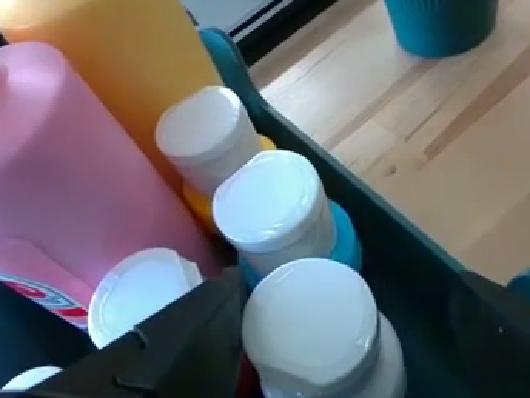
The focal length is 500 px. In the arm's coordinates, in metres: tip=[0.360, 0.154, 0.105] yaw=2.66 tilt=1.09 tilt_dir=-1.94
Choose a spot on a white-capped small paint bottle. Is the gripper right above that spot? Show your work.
White-capped small paint bottle: pixel (321, 347)
Spot straight below the gripper: (346, 299)
Error right in the image ~ -0.005 m
Error up in the image ~ -0.015 m
Image right, in the arm's axes = (cos(yaw), sin(yaw)) = (cos(2.66), sin(2.66)) = (-0.886, 0.463)
Image up, in the arm's axes = (-sin(yaw), cos(yaw)) = (-0.463, -0.886)
Move = error right * image right + error up * image up = -0.005 * (-0.886, 0.463) + (-0.015) * (-0.463, -0.886) = (0.011, 0.011) m
New position = tip + move = (0.360, 0.154) + (0.011, 0.011) = (0.371, 0.165) m
Length of the move = sqrt(0.011**2 + 0.011**2) = 0.016 m
Lined up (within 0.02 m)? 0.016 < 0.02, so yes
